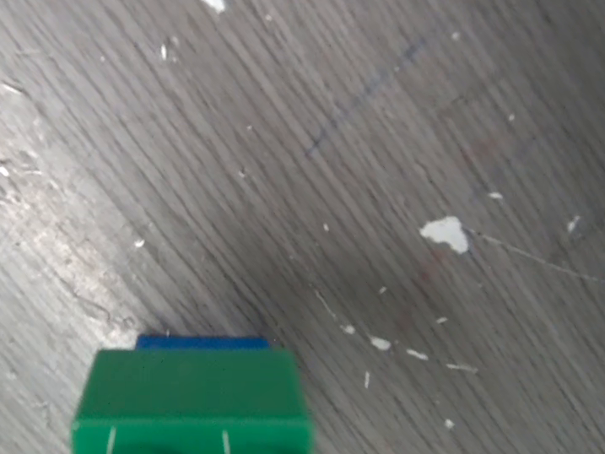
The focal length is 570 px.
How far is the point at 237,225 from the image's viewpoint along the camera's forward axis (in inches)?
4.99

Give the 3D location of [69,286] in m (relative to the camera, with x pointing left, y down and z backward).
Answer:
(0.055, 0.013, -0.126)

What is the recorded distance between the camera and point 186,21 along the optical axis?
0.371ft

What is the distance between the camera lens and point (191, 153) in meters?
0.12

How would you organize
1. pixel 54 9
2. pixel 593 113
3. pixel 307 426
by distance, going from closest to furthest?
1. pixel 307 426
2. pixel 54 9
3. pixel 593 113

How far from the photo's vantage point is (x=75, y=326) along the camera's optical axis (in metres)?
0.13

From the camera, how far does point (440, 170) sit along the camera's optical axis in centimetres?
12.9

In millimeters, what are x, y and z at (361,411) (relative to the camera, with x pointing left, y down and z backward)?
(-13, 41, -144)

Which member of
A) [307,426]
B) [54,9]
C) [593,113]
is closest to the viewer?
[307,426]

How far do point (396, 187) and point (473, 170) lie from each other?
0.02 m

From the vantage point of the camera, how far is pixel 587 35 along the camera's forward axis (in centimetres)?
12.6

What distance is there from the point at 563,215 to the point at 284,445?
0.287ft

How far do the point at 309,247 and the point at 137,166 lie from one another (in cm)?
4.2

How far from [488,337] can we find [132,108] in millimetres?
95

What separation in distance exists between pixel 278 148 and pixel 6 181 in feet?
0.20

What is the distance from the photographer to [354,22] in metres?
0.12

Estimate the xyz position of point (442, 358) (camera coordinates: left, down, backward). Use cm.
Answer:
(-3.1, 2.8, -14.2)

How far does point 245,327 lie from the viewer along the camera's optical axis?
5.27 inches

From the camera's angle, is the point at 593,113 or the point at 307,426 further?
the point at 593,113

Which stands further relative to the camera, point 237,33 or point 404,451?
point 404,451

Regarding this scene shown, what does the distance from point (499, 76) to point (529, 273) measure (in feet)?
0.14

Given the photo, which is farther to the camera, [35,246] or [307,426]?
[35,246]

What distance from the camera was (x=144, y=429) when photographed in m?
0.07
